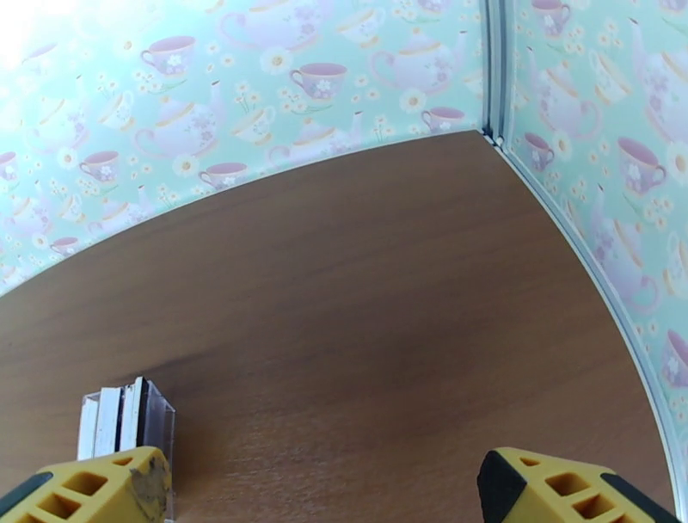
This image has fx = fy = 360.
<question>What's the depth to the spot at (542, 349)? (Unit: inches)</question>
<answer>It's roughly 10.0 in from the lens.</answer>
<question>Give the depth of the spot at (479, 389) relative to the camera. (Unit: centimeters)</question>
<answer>It's 24.9 cm away.</answer>
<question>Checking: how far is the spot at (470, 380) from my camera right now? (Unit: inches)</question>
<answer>Roughly 10.0 in.</answer>
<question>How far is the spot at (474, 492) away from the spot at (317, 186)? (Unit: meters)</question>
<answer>My estimate is 0.358 m.</answer>
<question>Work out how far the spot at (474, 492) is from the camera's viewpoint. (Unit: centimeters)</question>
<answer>The camera is 20.6 cm from the spot at (474, 492).</answer>
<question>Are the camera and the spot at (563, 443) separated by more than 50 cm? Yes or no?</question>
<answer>No.</answer>
